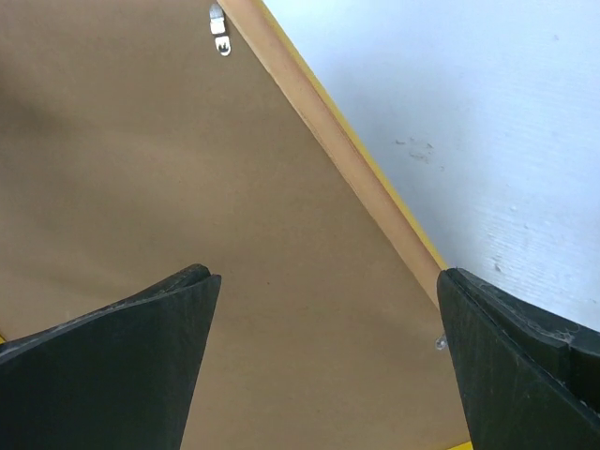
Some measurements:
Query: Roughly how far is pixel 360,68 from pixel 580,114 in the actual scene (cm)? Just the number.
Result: 20.0
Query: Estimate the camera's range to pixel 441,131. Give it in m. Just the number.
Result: 0.335
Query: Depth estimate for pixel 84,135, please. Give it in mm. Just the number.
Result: 256
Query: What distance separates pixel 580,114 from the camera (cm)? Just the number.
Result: 27.7
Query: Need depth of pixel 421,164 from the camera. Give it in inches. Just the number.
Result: 13.4
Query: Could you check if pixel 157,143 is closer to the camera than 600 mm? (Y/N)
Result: Y
